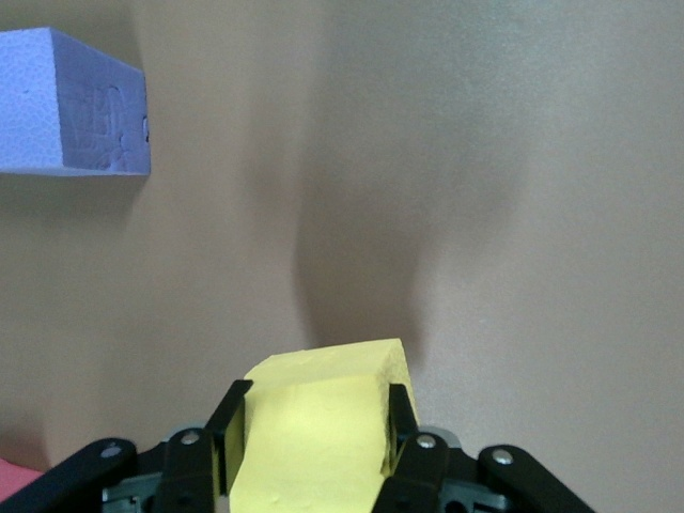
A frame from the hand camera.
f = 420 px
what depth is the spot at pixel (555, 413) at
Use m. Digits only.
0.22
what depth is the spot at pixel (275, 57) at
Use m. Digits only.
0.22
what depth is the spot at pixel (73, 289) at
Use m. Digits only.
0.26
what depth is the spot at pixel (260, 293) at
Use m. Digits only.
0.24
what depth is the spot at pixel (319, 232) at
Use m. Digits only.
0.23
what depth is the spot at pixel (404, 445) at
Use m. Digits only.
0.12
